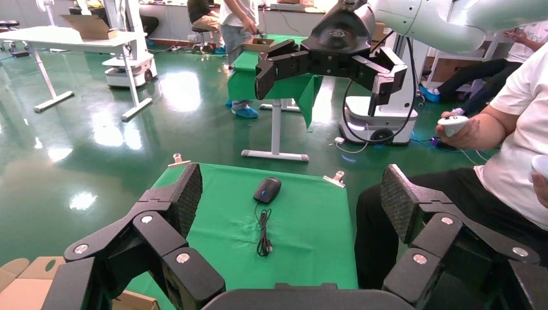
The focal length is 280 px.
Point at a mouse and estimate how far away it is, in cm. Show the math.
Location: (267, 189)
Opposite edges: (260, 203), (275, 177)
Apparent size = sqrt((275 - 260)**2 + (203 - 177)**2) = 30 px
Real size ~ 9.3 cm
Depth = focal length * real size / apparent size = 280 * 9.3 / 30 = 86.8 cm
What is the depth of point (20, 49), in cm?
358.3
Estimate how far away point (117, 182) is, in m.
1.670
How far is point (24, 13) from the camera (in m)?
3.352
